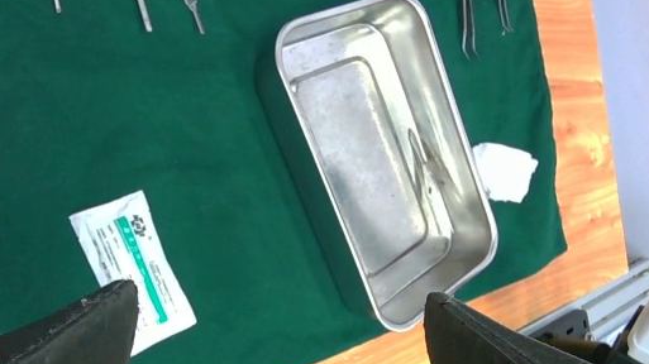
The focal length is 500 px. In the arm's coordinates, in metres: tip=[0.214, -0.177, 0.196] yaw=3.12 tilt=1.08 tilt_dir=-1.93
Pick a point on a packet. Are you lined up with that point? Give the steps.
Packet: at (132, 262)
Spot straight below the gripper: (122, 293)
Gap right in the image ≈ 0.004 m
Gap up in the image ≈ 0.019 m
Image right, in the arm's axes = (cos(yaw), sin(yaw)) = (cos(3.12), sin(3.12)) = (-1.000, 0.022)
Image up, in the arm's axes = (-sin(yaw), cos(yaw)) = (-0.022, -1.000)
Move = gap right * image right + gap up * image up = 0.004 * (-1.000, 0.022) + 0.019 * (-0.022, -1.000) = (-0.004, -0.019) m
Target = tip + move = (0.214, -0.177) + (-0.004, -0.019) = (0.210, -0.196) m
Length of the move = sqrt((-0.004)^2 + (-0.019)^2) = 0.019 m
Lined up (within 0.02 m)? 0.019 < 0.02, so yes
